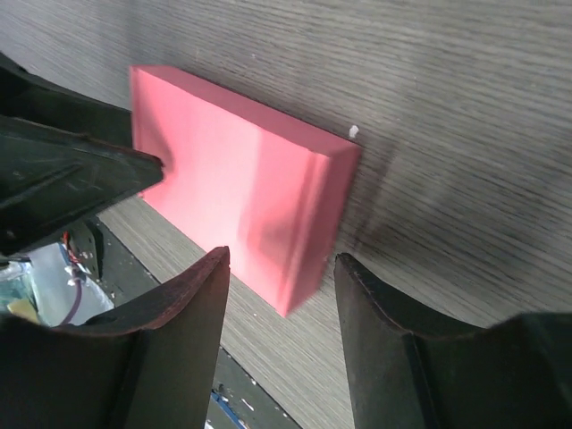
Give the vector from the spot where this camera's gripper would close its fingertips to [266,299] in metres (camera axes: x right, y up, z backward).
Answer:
(-0.007, -0.022, -0.013)

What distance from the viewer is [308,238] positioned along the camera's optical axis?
13.8 centimetres

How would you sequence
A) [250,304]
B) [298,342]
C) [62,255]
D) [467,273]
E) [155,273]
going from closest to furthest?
1. [467,273]
2. [298,342]
3. [250,304]
4. [155,273]
5. [62,255]

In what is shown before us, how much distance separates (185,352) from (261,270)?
0.252 ft

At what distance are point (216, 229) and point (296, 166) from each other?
0.065 metres

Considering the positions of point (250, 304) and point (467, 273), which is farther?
point (250, 304)

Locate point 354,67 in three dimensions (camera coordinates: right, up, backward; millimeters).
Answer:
(25, 54, -129)

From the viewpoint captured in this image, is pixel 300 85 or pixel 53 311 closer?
pixel 300 85

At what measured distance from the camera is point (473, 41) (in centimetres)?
10.2

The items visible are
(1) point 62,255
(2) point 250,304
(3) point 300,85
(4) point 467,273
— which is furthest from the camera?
(1) point 62,255

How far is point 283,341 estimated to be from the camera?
8.24 inches

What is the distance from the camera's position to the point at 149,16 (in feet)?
0.665

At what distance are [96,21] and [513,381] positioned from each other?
0.303 metres

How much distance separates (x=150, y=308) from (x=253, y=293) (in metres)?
0.137

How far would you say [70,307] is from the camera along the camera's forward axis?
572mm

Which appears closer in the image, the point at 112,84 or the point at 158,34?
the point at 158,34

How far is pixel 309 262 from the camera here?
150 mm

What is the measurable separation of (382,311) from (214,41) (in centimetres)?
15.4

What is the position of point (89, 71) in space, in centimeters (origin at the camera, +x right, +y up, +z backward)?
(-15.7, 11.3, -27.5)

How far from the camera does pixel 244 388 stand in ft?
0.847

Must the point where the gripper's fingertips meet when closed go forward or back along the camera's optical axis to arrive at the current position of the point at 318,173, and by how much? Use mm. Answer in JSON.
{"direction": "back", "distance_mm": 27}

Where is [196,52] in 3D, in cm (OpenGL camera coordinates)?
(-4.8, 8.6, -18.5)

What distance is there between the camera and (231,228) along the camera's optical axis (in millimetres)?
164

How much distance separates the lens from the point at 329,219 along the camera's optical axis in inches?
5.67

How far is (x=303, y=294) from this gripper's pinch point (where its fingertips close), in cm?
2.6

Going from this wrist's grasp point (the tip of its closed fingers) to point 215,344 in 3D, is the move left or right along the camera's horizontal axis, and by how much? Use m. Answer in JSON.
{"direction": "left", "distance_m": 0.022}

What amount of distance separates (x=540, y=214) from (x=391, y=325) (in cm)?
6.9
